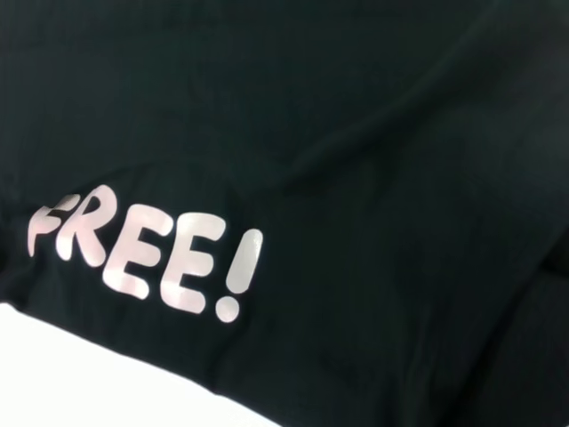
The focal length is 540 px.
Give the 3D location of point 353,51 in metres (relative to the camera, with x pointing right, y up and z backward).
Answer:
(0.032, 0.082, -0.273)

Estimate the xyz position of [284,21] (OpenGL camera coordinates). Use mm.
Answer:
(-3, 105, -293)

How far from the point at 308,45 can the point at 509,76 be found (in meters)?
0.10

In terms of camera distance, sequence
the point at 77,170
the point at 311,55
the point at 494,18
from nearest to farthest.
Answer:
the point at 494,18 → the point at 311,55 → the point at 77,170

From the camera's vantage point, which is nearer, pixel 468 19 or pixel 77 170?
pixel 468 19

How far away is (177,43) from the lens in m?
0.33

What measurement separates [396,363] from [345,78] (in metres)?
0.14

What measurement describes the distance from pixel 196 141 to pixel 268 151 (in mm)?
49

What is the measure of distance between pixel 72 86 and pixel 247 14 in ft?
0.47

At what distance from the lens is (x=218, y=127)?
0.31 m

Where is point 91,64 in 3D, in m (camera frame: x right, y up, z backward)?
(-0.133, 0.100, -0.361)

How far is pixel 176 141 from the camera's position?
0.32 meters

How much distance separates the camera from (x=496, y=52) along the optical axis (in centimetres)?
23.9

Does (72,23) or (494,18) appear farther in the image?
(72,23)

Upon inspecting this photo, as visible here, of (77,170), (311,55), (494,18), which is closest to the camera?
(494,18)

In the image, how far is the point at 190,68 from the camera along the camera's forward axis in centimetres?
32.3

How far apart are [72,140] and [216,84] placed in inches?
4.66

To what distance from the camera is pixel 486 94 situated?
245mm

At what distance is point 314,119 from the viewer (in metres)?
0.28

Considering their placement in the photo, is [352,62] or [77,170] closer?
[352,62]

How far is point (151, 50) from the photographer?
13.29 inches

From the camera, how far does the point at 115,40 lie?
1.160ft

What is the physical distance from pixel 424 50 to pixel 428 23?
0.01 metres
